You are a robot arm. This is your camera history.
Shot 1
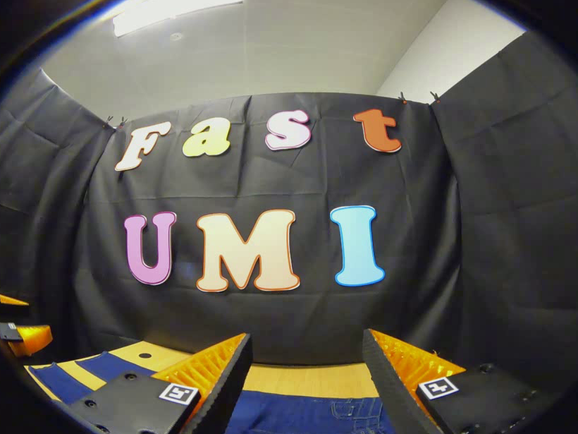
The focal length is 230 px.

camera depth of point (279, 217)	71.3 cm.
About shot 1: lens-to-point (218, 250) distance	69.4 cm.
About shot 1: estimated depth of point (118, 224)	71.5 cm.
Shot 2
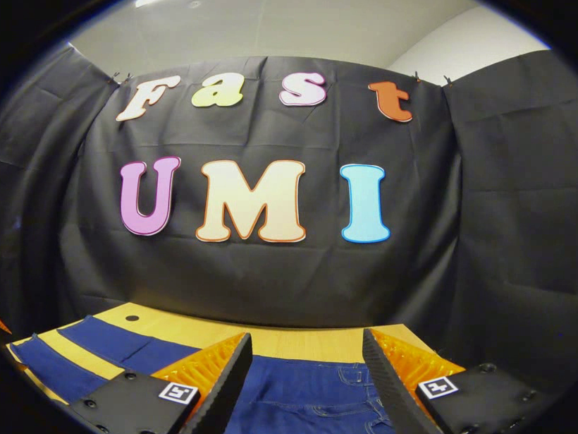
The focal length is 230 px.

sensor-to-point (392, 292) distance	70.2 cm.
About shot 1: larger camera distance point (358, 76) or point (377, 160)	Point (358, 76).
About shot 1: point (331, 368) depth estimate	58.0 cm.
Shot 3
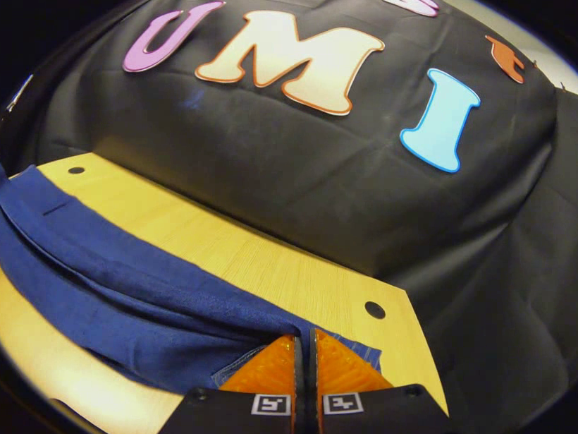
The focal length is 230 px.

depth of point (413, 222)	48.8 cm.
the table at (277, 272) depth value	42.5 cm.
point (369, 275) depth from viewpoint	58.9 cm.
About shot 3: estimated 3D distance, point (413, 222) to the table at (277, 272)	34.8 cm.
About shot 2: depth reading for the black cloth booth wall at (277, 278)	66.3 cm.
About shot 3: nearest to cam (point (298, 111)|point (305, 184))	Point (298, 111).
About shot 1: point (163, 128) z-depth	82.6 cm.
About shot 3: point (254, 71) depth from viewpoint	35.9 cm.
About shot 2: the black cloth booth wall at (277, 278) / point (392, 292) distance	41.9 cm.
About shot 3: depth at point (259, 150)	44.2 cm.
